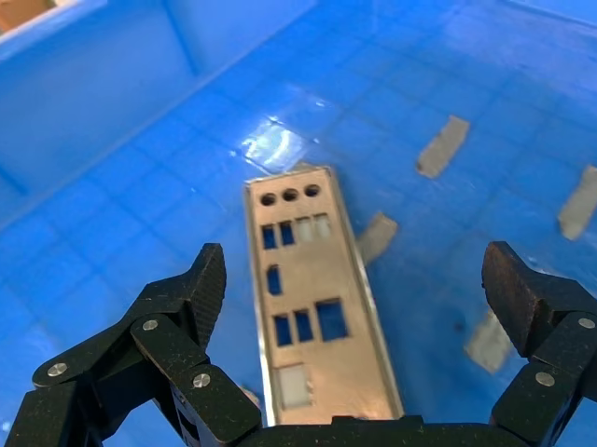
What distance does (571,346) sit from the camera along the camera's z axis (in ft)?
0.29

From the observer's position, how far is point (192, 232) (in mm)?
196

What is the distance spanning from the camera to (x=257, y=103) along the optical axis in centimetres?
24.4

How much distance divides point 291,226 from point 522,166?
0.12m

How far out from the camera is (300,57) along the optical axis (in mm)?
264

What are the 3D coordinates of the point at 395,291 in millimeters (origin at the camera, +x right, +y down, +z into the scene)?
(40, 28, 165)

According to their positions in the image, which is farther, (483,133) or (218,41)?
(218,41)

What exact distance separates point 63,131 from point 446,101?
0.669ft

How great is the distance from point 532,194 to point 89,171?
229 millimetres

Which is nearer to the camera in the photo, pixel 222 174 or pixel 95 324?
pixel 95 324

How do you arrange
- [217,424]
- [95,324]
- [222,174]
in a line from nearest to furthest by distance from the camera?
[217,424] < [95,324] < [222,174]

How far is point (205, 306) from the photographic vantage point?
0.13 metres

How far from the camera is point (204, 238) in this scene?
19.3 cm

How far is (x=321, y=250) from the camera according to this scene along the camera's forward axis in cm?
17.5

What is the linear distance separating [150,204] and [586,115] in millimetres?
231

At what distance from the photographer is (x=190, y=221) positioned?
0.20m

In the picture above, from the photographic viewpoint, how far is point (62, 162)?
22.1 centimetres

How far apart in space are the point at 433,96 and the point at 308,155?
0.267 feet

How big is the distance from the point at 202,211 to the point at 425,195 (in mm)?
108

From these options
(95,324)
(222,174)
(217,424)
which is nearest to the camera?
(217,424)

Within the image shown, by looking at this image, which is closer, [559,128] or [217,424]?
[217,424]

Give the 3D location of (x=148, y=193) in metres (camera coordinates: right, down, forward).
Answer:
(-0.077, -0.016, 0.215)

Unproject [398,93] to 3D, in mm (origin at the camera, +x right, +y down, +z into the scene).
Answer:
(58, -75, 233)
